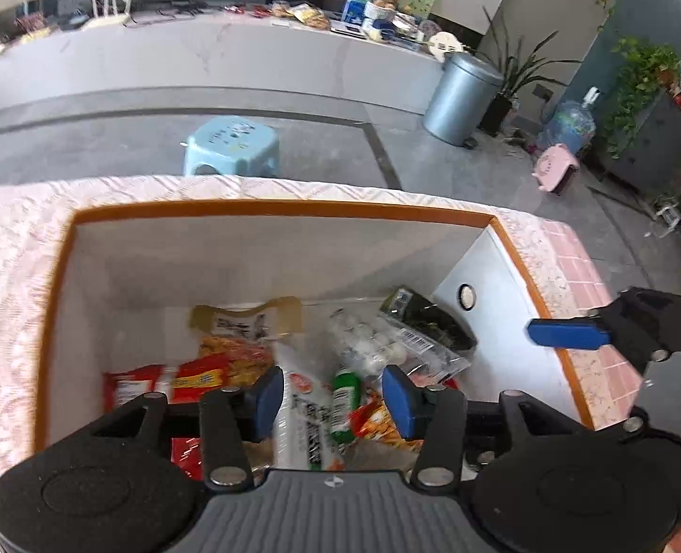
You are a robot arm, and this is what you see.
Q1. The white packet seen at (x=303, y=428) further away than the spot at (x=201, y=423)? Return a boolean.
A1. True

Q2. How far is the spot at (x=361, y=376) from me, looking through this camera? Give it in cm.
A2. Around 23.3 cm.

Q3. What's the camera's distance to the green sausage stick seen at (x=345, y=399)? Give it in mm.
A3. I'd estimate 222 mm.

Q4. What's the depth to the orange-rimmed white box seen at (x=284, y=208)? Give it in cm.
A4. I'd estimate 20.0 cm.

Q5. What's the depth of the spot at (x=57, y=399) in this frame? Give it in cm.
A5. 11.5 cm, roughly.

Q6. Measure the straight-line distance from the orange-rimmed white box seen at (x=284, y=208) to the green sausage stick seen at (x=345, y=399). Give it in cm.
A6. The distance is about 12.7 cm.

